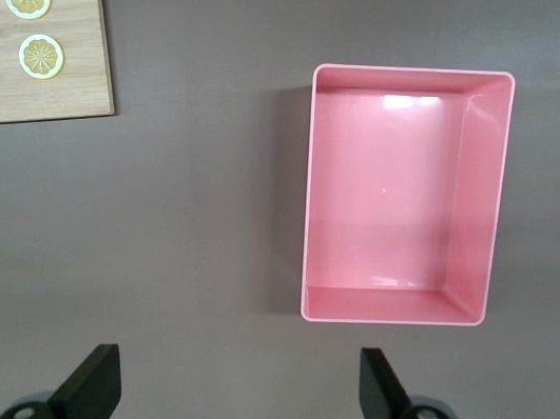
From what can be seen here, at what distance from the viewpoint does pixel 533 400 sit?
66.6cm

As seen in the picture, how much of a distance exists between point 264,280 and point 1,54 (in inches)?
19.22

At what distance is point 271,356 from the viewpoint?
0.642 meters

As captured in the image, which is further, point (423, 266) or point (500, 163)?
point (423, 266)

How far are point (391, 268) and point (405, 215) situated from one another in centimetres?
8.5

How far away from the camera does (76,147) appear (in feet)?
1.904

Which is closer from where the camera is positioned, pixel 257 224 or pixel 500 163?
pixel 500 163

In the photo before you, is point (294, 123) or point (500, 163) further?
point (294, 123)

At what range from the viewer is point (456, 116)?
0.590m

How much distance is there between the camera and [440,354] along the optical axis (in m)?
0.649

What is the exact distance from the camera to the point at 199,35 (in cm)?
56.1

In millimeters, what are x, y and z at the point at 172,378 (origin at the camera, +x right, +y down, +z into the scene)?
(-171, 269, 643)

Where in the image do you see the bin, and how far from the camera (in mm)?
(488, 205), 530 mm

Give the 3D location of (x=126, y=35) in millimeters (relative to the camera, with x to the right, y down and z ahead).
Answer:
(-214, -243, 558)

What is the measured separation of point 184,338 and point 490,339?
48.2 cm

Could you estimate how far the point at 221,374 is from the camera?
645 millimetres

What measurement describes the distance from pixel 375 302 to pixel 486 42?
15.66 inches

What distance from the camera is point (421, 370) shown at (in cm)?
65.2
